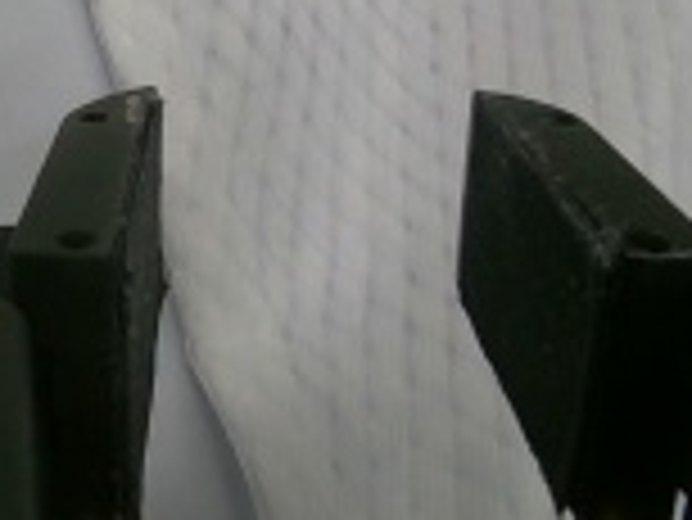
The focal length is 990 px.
Input: From the camera, how far is point (x=178, y=323)? Answer in meters.
Output: Approximately 0.133 m.
Input: Point (x=409, y=205) — depth? Answer in meters.
Output: 0.151 m or so.
Input: How far off is point (x=436, y=29) from whoever took this picture? Answer in meters.
Output: It's about 0.162 m away.
Input: Estimate the distance between the camera and point (x=409, y=463). Answer in meters.
Output: It's about 0.141 m away.
Input: Based on this photo, what's the distance between point (x=409, y=463) and point (x=178, y=323)? Answer in meters.
Output: roughly 0.037 m
Input: Between point (x=422, y=350) and point (x=409, y=205), how far is it? Answer in meters.
Output: It's about 0.022 m.
